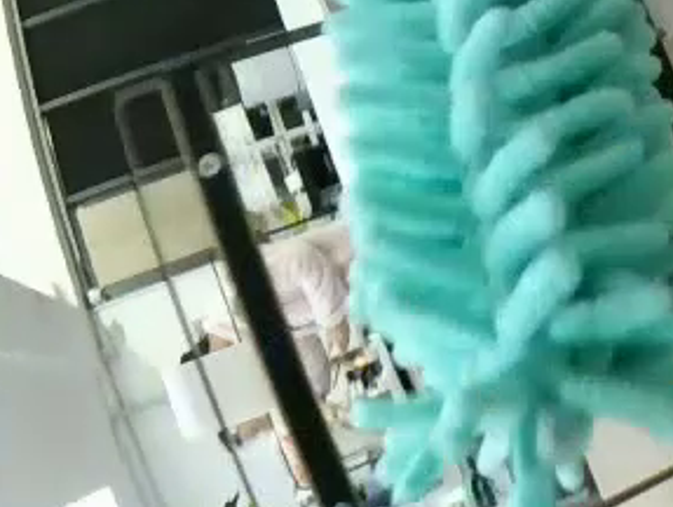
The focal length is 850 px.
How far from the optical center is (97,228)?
5400 mm

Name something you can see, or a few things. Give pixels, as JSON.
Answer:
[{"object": "duster", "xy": [514, 146]}]

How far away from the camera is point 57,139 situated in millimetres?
5139

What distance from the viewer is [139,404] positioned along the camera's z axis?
5530 millimetres

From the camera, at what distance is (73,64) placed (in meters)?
5.109

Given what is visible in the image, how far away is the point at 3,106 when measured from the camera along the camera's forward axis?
505.4 cm

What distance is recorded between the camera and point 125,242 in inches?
213.02
